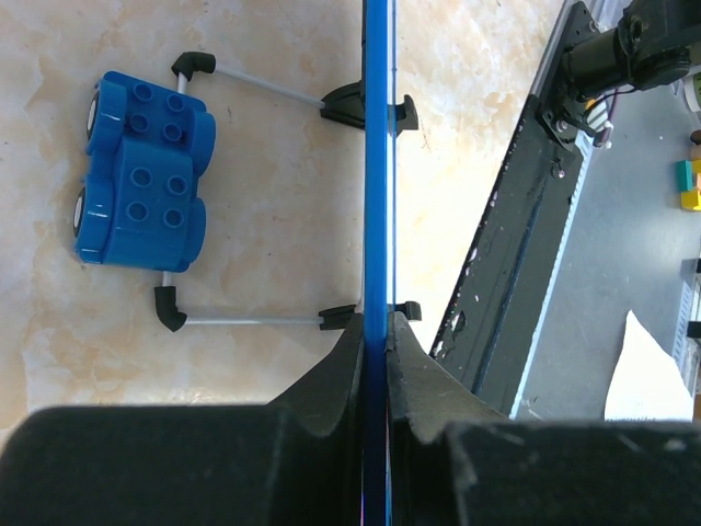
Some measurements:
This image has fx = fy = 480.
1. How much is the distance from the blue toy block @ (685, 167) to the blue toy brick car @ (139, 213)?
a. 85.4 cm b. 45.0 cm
a.
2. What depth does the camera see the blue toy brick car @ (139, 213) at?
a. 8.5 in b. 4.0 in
a.
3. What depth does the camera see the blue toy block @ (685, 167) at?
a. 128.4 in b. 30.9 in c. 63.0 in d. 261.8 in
b.
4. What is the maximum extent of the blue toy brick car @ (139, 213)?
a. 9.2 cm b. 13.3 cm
a.
